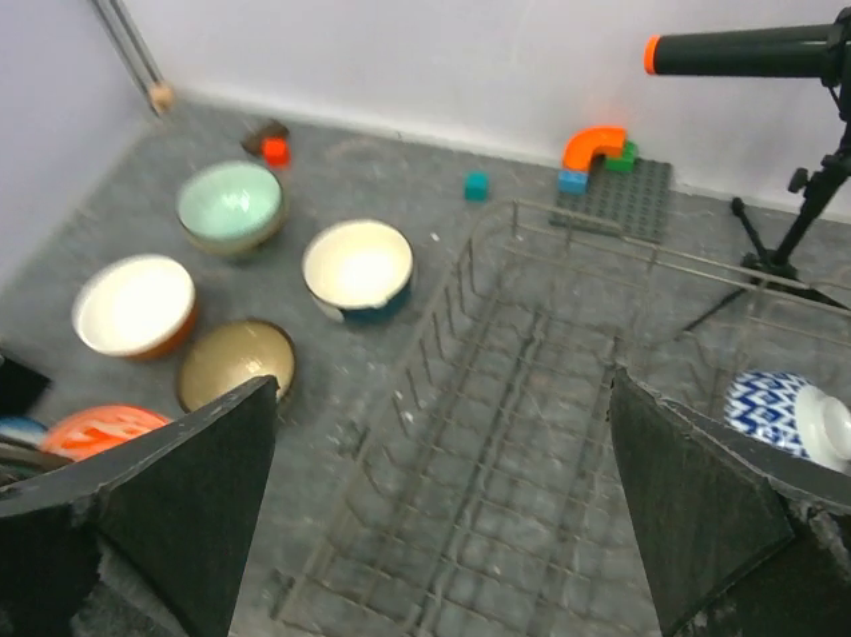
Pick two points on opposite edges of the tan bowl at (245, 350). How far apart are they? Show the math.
Actual size ≈ 10.8 cm
Edge pixels: (179, 371), (294, 355)
Size in the image = √((294 − 179)² + (371 − 355)²) = 116 px
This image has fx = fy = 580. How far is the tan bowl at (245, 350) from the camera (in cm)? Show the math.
Distance from the camera = focal length × actual size ÷ size in the image = 580 × 10.8 ÷ 116 = 54.0 cm
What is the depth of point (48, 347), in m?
0.623
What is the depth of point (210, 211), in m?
0.632
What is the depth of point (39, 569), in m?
0.062
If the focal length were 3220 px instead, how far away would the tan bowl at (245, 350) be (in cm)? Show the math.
Distance from the camera = focal length × actual size ÷ size in the image = 3220 × 10.8 ÷ 116 = 299.8 cm
